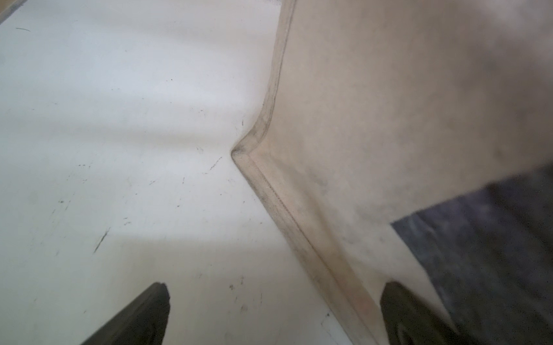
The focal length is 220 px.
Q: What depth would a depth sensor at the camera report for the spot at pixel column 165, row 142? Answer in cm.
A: 17.0
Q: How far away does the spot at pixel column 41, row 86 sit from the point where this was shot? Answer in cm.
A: 17.6
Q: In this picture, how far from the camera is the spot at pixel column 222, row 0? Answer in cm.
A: 29.6
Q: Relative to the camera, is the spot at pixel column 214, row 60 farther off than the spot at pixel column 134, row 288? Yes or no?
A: yes
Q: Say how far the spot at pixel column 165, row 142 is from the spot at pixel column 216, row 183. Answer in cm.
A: 5.2
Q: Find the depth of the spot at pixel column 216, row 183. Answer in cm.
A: 16.1
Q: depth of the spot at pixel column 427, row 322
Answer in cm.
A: 7.0
